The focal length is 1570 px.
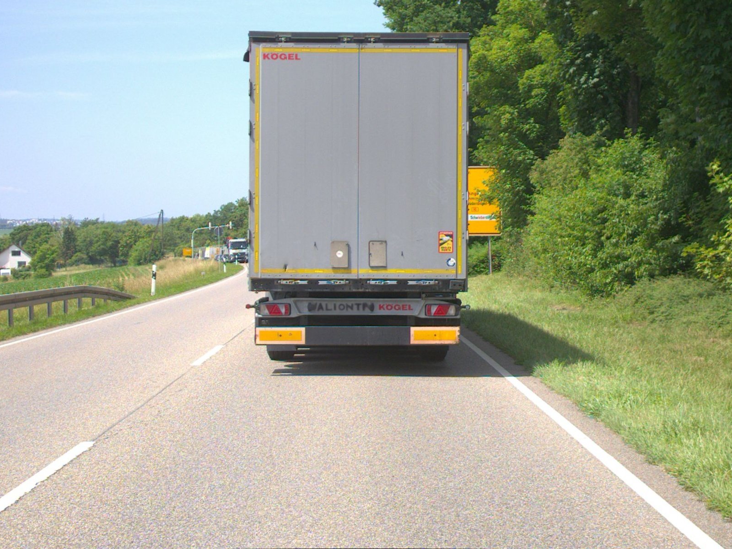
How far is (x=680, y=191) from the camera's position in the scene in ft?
114

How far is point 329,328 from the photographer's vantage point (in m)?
18.1

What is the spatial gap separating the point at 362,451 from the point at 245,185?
6.34 meters

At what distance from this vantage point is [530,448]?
12.1 meters

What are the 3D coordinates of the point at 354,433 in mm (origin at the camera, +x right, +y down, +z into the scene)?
(-96, 1305, 12904)

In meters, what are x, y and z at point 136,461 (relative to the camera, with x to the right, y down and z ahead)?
(-1.63, 1.32, 11.09)

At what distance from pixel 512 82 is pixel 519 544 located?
5471cm

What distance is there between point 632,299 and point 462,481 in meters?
24.1

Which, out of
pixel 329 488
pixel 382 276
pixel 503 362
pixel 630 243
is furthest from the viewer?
pixel 630 243

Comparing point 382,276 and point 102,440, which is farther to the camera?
point 382,276

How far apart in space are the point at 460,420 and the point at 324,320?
491 cm

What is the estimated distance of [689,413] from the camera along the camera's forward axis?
13593 mm

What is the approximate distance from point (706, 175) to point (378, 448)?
23090mm

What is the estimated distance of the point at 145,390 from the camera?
54.8 ft

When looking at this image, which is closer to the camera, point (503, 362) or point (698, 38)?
point (503, 362)

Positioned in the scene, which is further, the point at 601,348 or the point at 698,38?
the point at 698,38

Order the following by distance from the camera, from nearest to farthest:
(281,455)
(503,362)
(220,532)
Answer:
(220,532), (281,455), (503,362)

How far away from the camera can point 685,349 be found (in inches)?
917

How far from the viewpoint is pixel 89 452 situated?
11675 millimetres

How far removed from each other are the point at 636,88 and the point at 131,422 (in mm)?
34592

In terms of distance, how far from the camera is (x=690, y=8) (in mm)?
28874

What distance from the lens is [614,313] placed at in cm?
3125

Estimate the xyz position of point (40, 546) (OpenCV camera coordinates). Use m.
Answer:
(-1.67, 1.38, 8.01)
